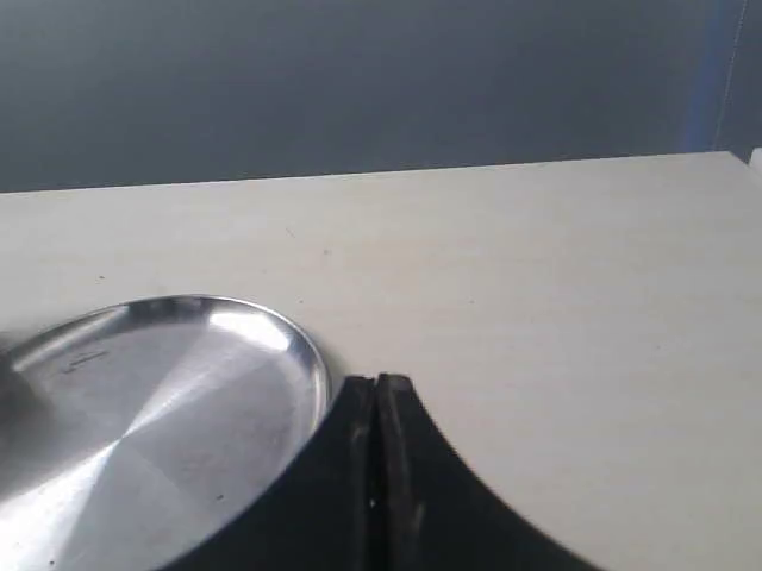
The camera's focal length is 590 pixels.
1. find the forward offset of the steel plate @ (143, 405) from the fingertips along the gripper's pointing direction
A rough figure will do. Answer in a sentence.
Projected onto the approach axis, the distance from the fingertips to the steel plate @ (143, 405) comes to 22 cm.
2. Left or right of the gripper: the steel plate @ (143, 405)? Answer in a sentence.
Horizontally, the steel plate @ (143, 405) is offset from the gripper to the left.
